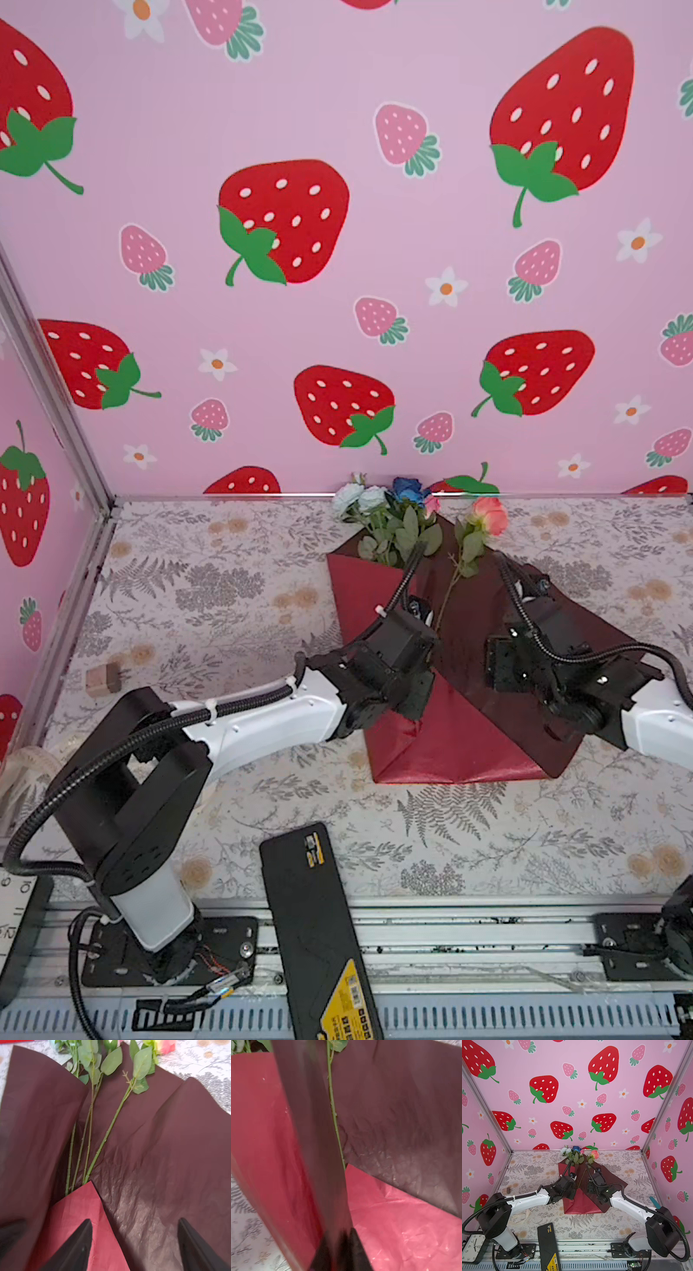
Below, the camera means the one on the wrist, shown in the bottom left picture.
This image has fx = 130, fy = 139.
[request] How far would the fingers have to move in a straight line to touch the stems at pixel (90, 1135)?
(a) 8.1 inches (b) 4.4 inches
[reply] a
